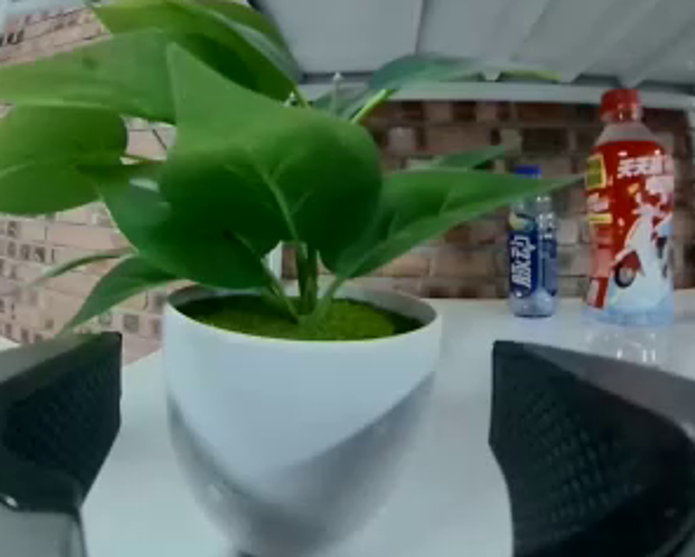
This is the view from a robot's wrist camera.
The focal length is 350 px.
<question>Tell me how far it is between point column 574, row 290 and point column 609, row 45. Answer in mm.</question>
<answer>436 mm</answer>
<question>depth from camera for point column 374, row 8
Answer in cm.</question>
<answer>36.7 cm</answer>
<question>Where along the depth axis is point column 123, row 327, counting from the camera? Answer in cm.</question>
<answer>74.7 cm</answer>
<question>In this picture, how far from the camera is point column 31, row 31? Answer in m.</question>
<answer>0.686 m</answer>
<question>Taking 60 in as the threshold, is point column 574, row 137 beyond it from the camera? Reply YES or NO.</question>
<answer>NO</answer>
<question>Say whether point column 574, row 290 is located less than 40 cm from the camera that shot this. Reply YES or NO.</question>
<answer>NO</answer>
